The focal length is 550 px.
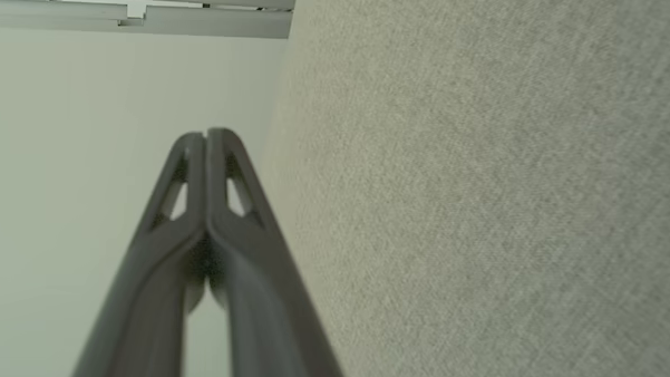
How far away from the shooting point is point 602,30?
164 millimetres

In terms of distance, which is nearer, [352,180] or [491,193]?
[491,193]

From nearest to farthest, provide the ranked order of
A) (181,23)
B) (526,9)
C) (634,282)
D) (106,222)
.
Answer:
(634,282), (526,9), (181,23), (106,222)

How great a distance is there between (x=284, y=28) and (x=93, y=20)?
0.27 m

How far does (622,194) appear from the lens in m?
0.16

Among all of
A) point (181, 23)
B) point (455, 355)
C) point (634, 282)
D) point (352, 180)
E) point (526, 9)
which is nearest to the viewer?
point (634, 282)

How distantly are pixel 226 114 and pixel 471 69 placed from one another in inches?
26.08

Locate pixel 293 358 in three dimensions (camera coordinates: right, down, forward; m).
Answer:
(-0.005, 0.019, 0.065)

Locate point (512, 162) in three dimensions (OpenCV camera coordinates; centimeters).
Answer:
(5.5, -0.9, 19.6)

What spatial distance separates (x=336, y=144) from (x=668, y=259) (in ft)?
0.61

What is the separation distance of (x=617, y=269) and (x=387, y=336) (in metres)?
0.12

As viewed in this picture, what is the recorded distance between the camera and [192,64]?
764 millimetres

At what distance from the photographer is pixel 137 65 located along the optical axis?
28.91 inches

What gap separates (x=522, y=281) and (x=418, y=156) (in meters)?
0.07

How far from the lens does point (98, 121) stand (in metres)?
0.77

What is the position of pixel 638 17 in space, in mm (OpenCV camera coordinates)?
(75, -44, 155)

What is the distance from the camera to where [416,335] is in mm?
250

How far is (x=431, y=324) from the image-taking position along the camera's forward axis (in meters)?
0.24

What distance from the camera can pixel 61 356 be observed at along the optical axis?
3.474 feet

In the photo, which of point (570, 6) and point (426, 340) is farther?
point (426, 340)

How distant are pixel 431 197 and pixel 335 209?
92 millimetres

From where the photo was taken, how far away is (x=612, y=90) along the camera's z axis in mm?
163

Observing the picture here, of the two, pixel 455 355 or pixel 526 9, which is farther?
pixel 455 355
